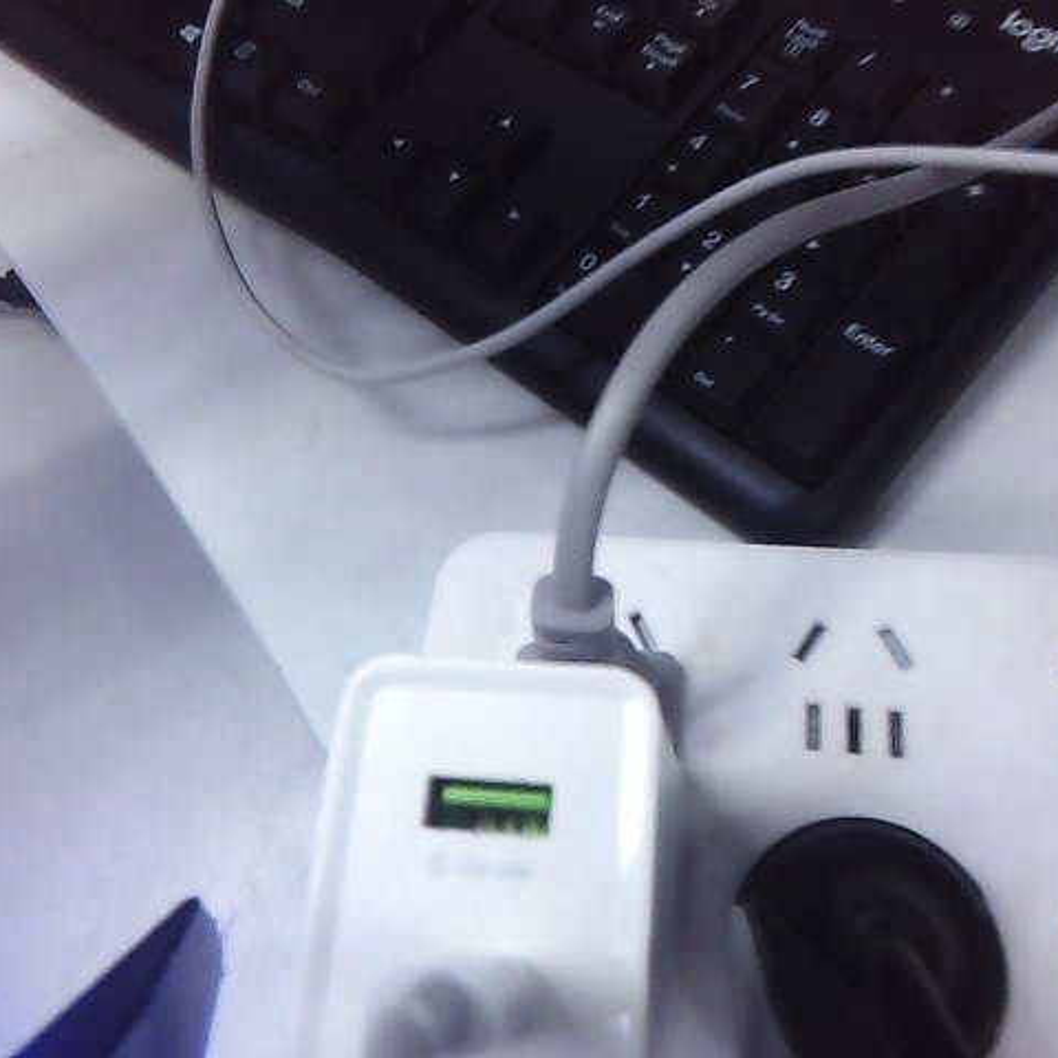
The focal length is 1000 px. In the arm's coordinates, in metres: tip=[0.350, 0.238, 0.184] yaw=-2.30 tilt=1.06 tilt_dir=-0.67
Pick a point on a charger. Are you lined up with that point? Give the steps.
Charger: at (494, 860)
Spot straight below the gripper: (489, 927)
Offset right in the image: about 0.000 m
Offset up in the image: about 0.006 m
Image right, in the arm's axes = (cos(yaw), sin(yaw)) = (cos(-2.30), sin(-2.30)) = (-0.666, -0.746)
Image up, in the arm's axes = (-sin(yaw), cos(yaw)) = (0.746, -0.666)
Move = offset right * image right + offset up * image up = 0.000 * (-0.666, -0.746) + 0.006 * (0.746, -0.666) = (0.004, -0.004) m
Target = tip + move = (0.350, 0.238) + (0.004, -0.004) = (0.354, 0.234) m
Distance to move = sqrt(0.004^2 + (-0.004)^2) = 0.006 m
Lined up (within 0.02 m)? 0.006 < 0.02, so yes
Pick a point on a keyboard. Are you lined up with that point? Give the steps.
Keyboard: at (474, 148)
Spot straight below the gripper: (489, 927)
Offset right in the image: about -0.025 m
Offset up in the image: about 0.184 m
Image right, in the arm's axes = (cos(yaw), sin(yaw)) = (cos(-2.30), sin(-2.30)) = (-0.666, -0.746)
Image up, in the arm's axes = (-sin(yaw), cos(yaw)) = (0.746, -0.666)
Move = offset right * image right + offset up * image up = -0.025 * (-0.666, -0.746) + 0.184 * (0.746, -0.666) = (0.154, -0.104) m
Target = tip + move = (0.350, 0.238) + (0.154, -0.104) = (0.504, 0.134) m
Distance to move = sqrt(0.154^2 + (-0.104)^2) = 0.186 m
Lined up (within 0.02 m)? 0.186 >= 0.02, so no
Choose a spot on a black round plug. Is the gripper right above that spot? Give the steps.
Black round plug: at (880, 957)
Spot straight below the gripper: (489, 927)
Offset right in the image: about 0.047 m
Offset up in the image: about 0.003 m
Image right, in the arm's axes = (cos(yaw), sin(yaw)) = (cos(-2.30), sin(-2.30)) = (-0.666, -0.746)
Image up, in the arm's axes = (-sin(yaw), cos(yaw)) = (0.746, -0.666)
Move = offset right * image right + offset up * image up = 0.047 * (-0.666, -0.746) + 0.003 * (0.746, -0.666) = (-0.029, -0.037) m
Target = tip + move = (0.350, 0.238) + (-0.029, -0.037) = (0.321, 0.201) m
Distance to move = sqrt((-0.029)^2 + (-0.037)^2) = 0.047 m
Lined up (within 0.02 m)? 0.047 >= 0.02, so no
